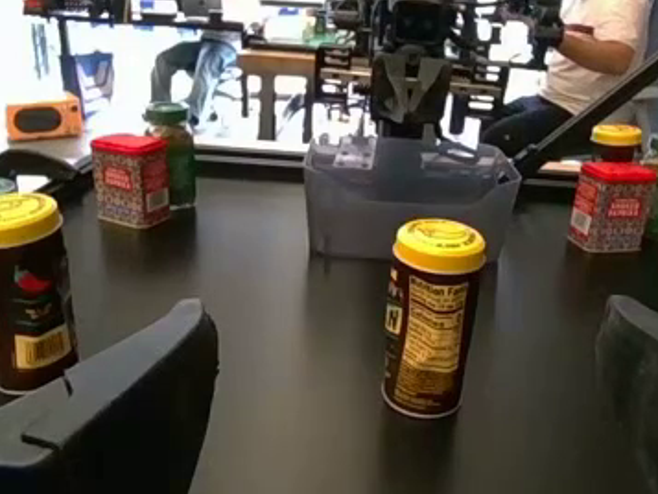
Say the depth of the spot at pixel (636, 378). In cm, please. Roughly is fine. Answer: It's about 9 cm away.
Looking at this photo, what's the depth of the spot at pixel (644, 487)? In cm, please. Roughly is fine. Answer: Approximately 31 cm.
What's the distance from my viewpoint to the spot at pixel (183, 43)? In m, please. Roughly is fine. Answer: That's 3.25 m.
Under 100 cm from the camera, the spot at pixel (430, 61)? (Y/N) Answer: Y
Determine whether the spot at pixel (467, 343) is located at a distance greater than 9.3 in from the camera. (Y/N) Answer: Y
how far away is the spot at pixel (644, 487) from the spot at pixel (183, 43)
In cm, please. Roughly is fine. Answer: Best guess: 333 cm.
